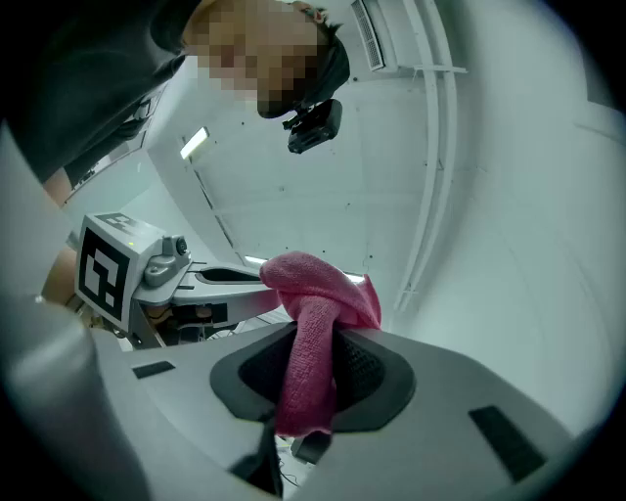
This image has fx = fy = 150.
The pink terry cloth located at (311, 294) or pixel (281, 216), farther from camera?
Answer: Pixel (281, 216).
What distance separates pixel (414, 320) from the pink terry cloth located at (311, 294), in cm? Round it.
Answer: Around 350 cm.
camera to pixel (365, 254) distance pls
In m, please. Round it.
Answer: Around 2.92 m.
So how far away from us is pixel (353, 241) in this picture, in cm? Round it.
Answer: Around 282 cm.
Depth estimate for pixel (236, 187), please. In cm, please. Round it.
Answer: Around 310 cm.
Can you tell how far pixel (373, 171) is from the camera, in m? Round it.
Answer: Around 1.86 m.
